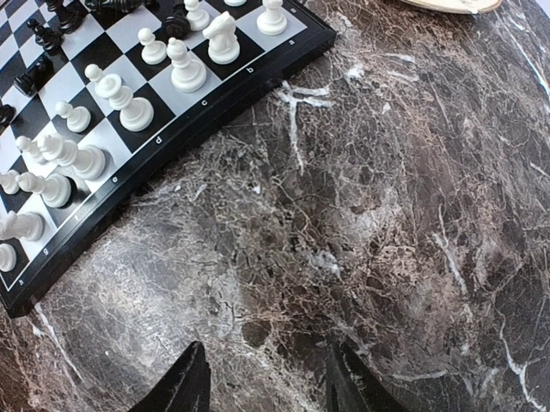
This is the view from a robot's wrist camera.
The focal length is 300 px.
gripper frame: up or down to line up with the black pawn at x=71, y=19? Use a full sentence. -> For pointing at the black pawn at x=71, y=19, the required vertical shift in gripper coordinates is up.
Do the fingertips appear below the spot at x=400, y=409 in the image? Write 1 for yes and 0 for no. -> 0.
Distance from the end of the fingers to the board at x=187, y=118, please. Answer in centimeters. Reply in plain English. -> Straight-line range from the fingertips to the board at x=187, y=118: 12.1 centimeters.
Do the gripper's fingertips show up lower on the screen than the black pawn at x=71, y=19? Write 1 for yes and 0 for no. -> 1.
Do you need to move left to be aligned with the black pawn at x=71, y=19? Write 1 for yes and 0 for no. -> 1
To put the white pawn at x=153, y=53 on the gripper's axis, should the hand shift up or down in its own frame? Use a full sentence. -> In the tool frame, the vertical direction toward the white pawn at x=153, y=53 is up.
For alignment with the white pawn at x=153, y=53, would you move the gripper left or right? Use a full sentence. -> To reach the white pawn at x=153, y=53, the hand has to go left.
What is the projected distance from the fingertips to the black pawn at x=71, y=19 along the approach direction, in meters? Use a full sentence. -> Depth-wise, along the approach, the black pawn at x=71, y=19 lies in front of the fingers by 0.129 meters.
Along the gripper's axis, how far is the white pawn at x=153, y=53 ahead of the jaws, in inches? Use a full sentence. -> The forward offset of the white pawn at x=153, y=53 from the gripper's fingertips along the gripper's pointing direction is 4.3 inches.
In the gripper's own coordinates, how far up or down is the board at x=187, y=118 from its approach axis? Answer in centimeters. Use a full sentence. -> The TCP, moving up or down in the tool frame to center on the board at x=187, y=118, needs to go 6.6 centimeters up.
